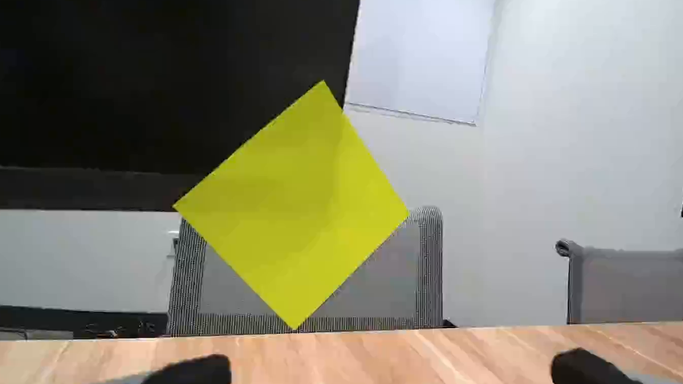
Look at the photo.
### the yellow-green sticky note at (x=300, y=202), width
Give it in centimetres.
7.6 cm.

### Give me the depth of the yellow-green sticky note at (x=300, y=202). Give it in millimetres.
206 mm.

